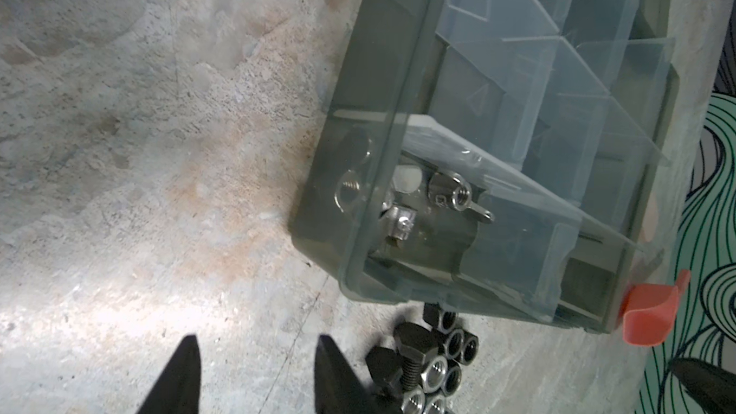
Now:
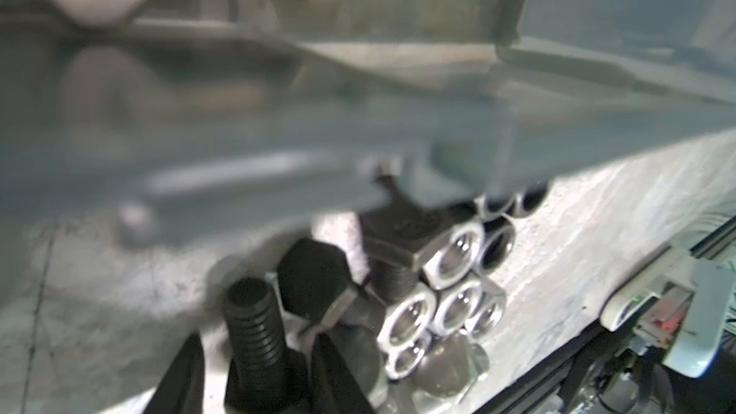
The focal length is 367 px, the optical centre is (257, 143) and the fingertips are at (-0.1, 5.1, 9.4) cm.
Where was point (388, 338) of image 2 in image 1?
[405, 411]
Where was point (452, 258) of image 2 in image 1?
[433, 375]
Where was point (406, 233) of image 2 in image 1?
[421, 345]
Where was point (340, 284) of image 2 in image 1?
[396, 360]
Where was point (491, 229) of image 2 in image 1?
[450, 365]
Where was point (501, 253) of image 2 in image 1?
[454, 385]
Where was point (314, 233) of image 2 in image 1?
[381, 344]
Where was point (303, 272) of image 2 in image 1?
[377, 358]
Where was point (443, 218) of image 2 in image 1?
[434, 342]
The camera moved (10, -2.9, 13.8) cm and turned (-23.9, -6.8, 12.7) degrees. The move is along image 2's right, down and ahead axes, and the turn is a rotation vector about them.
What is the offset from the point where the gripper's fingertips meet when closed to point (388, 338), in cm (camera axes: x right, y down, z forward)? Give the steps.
Same point in image 1: (405, 411)
Lens distortion: small, but non-square pixels can throw off triangulation
Estimated depth ~ 11.4 cm
Right of the camera ~ 4.1 cm
Down from the camera ~ 5.7 cm
Offset = (right, down, depth) - fingertips = (4.1, 5.7, 11.4) - (-0.1, 5.1, 9.4) = (4.2, 0.6, 2.0) cm
Is that point where the fingertips would close? maybe
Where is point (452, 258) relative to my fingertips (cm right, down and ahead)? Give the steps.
Same point in image 1: (433, 375)
Lens distortion: small, but non-square pixels can throw off triangulation
Estimated depth ~ 11.9 cm
Right of the camera ~ 6.4 cm
Down from the camera ~ 3.5 cm
Offset = (right, down, depth) - fingertips = (6.4, 3.5, 11.9) - (-0.1, 5.1, 9.4) = (6.5, -1.6, 2.5) cm
Is that point where the fingertips would close? no
